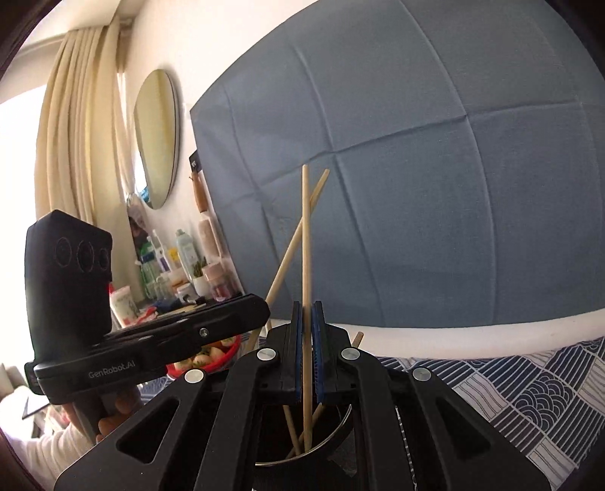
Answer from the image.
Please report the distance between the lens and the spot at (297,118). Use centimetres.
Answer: 34.7 cm
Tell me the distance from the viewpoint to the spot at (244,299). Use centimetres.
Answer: 12.8 cm
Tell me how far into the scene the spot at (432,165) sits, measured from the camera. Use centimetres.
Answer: 25.2 cm
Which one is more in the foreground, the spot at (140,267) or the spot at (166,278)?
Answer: the spot at (166,278)
